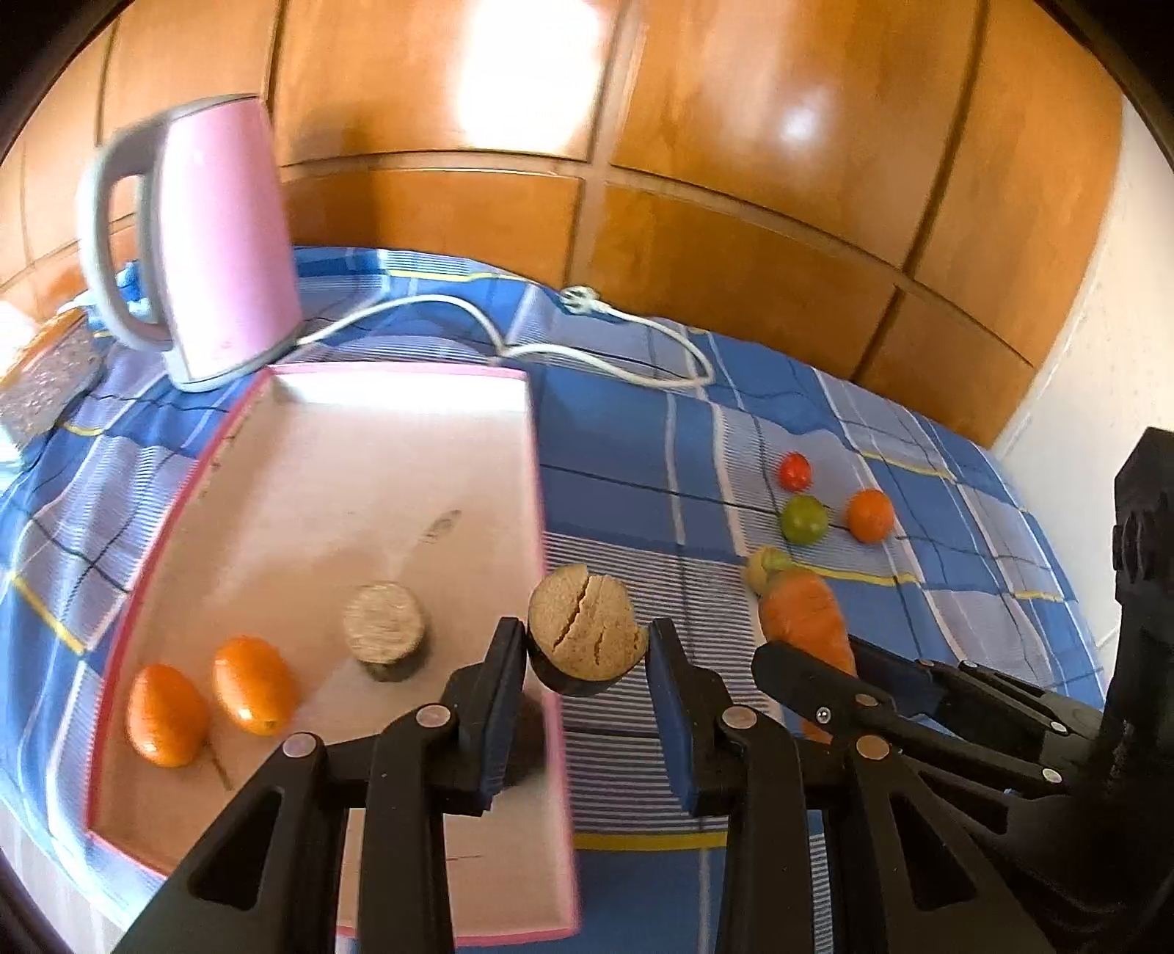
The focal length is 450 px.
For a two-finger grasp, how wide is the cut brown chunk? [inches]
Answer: That'd be about 1.1 inches.
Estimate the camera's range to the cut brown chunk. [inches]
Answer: 4.4 inches.
